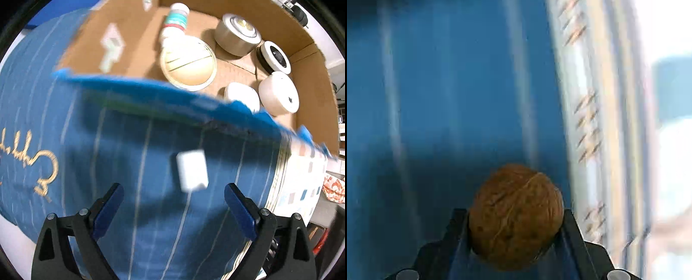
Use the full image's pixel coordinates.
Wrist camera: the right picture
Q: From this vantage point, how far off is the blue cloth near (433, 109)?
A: 14.6cm or so.
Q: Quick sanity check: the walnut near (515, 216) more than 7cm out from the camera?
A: yes
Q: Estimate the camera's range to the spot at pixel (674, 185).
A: 13.5cm or so.
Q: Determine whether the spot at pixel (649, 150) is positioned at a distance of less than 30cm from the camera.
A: yes
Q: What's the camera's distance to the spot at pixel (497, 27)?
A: 13.7cm or so.
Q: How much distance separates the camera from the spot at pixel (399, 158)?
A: 15.2cm, roughly.
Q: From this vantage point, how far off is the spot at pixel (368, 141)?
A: The camera is 15.3cm from the spot at pixel (368, 141).
